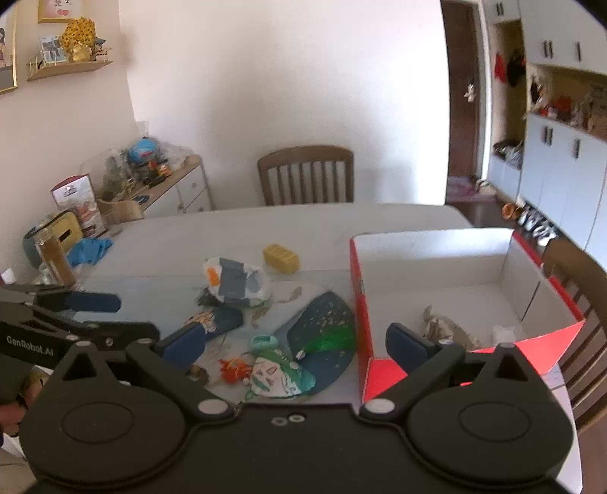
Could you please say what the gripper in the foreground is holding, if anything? Nothing that can be seen
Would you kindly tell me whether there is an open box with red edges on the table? Yes, there is an open box with red edges on the right side of the table.
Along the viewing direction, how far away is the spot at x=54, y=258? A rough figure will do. 49 centimeters
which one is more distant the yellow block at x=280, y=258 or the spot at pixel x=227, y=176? the spot at pixel x=227, y=176
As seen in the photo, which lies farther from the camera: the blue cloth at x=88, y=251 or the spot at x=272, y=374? the blue cloth
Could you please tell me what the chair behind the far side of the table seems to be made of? Wood
